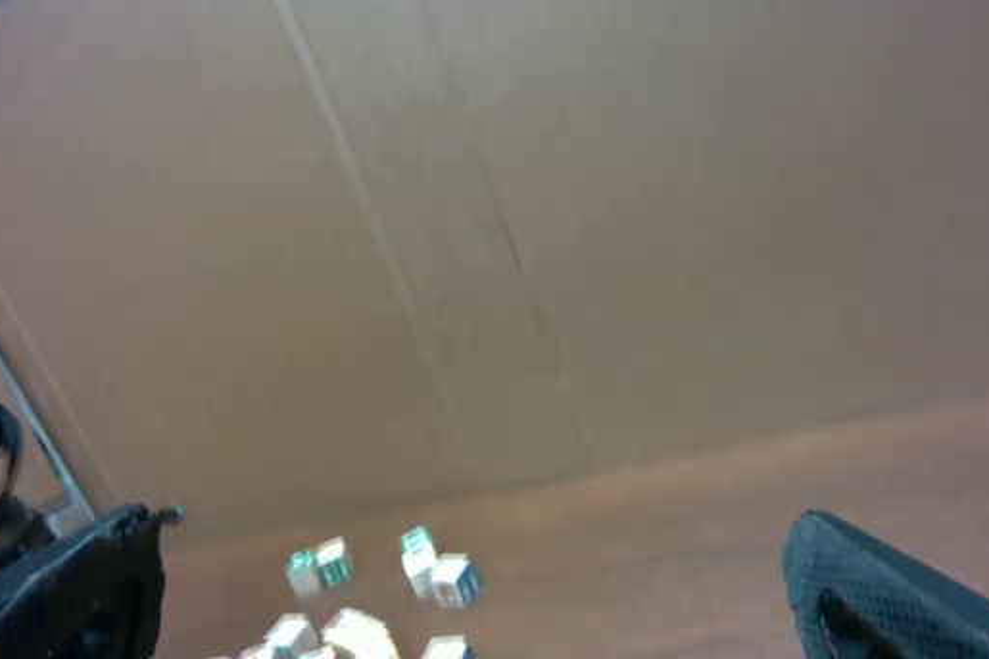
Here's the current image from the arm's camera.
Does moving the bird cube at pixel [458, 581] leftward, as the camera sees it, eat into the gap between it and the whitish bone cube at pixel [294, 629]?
Yes.
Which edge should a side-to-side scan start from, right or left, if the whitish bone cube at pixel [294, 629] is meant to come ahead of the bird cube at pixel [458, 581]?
Left.
